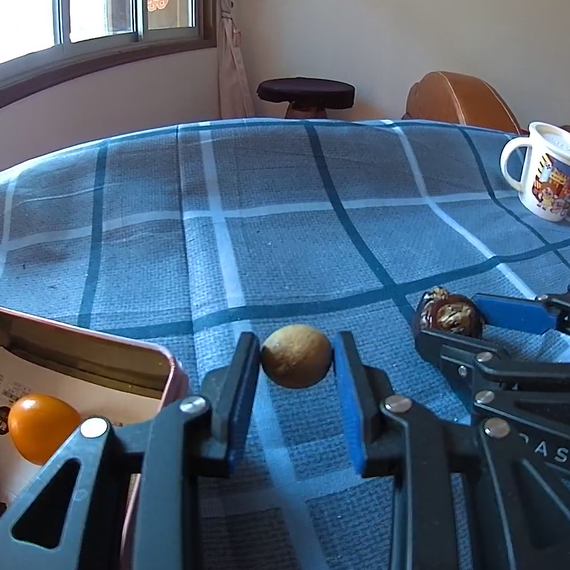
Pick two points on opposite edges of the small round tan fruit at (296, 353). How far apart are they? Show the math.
Actual span ≈ 2.4 cm
Opposite edges: (296, 324), (296, 388)
Span in pixels = 388 - 324 = 64 px
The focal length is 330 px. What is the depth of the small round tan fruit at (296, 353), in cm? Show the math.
Depth = focal length × actual span / span in pixels = 330 × 2.4 / 64 = 12.4 cm
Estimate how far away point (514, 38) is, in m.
1.53
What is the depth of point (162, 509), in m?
0.04
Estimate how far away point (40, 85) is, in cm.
77.5
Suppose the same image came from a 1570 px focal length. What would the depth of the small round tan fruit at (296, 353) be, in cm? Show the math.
Depth = focal length × actual span / span in pixels = 1570 × 2.4 / 64 = 58.9 cm
